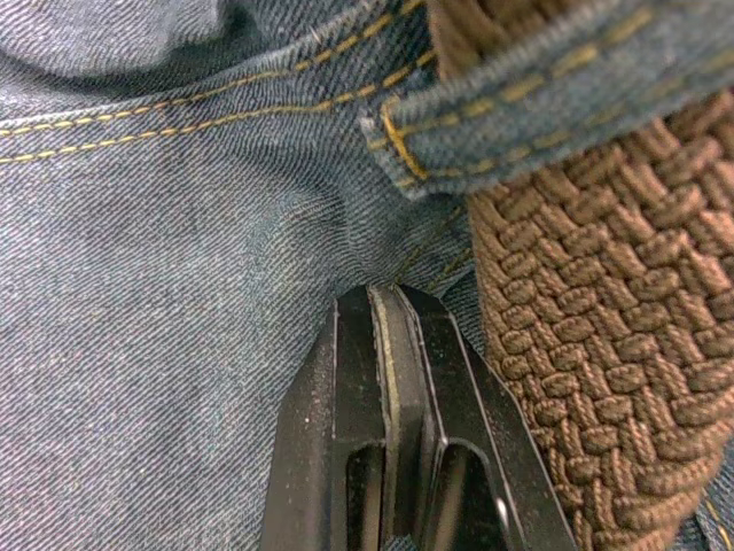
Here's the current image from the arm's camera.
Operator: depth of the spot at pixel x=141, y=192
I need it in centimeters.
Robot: It's about 9.2 centimeters away.
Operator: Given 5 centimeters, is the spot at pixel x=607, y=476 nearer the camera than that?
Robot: no
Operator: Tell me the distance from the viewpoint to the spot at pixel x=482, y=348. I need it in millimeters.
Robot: 89 millimeters from the camera.
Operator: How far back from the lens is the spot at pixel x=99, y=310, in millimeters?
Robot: It's roughly 93 millimeters from the lens.
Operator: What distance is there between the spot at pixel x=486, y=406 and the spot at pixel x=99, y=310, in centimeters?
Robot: Approximately 8.0 centimeters.
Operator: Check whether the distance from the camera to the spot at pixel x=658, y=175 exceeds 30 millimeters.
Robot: yes
